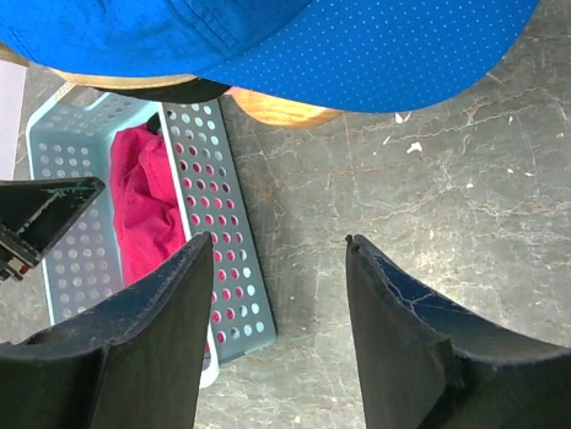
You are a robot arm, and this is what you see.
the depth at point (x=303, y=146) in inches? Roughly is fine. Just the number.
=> 15
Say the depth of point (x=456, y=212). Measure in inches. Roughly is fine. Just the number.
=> 13
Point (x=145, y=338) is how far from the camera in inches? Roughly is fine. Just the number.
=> 3
